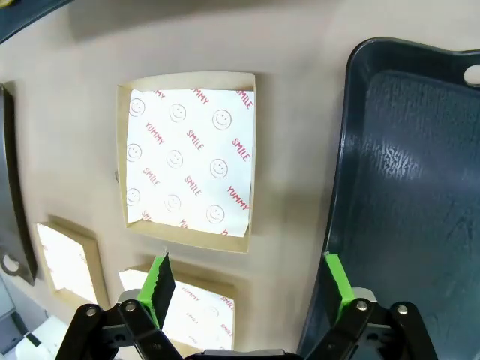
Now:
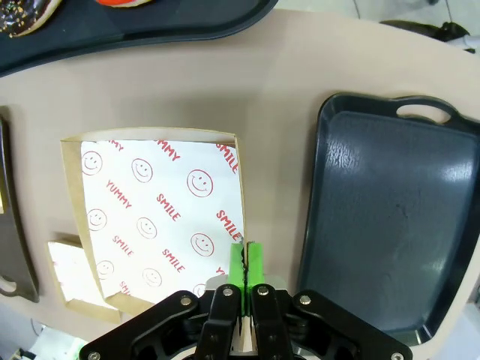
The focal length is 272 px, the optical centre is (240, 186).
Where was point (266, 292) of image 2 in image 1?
on the gripper
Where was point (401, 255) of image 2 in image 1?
[457, 291]
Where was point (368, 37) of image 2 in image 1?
out of view
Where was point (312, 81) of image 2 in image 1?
[340, 27]
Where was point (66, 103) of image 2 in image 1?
[59, 72]
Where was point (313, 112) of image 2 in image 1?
[342, 70]
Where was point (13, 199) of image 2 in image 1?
[12, 175]
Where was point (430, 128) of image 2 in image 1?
out of view
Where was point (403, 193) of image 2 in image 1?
[470, 202]
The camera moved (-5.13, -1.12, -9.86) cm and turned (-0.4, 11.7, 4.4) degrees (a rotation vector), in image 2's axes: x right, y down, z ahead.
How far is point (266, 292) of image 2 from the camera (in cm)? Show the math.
In image 1: it moves with the camera, so can't triangulate
Depth by eye ≈ 10.0 cm
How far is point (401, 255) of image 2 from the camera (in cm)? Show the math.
In image 1: (457, 291)
Lens distortion: too large to triangulate
Depth by eye ≈ 33.6 cm
